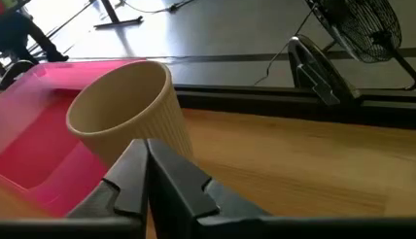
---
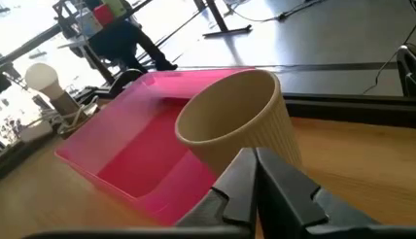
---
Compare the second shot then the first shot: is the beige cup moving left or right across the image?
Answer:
left
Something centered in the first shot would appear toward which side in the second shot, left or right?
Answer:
right
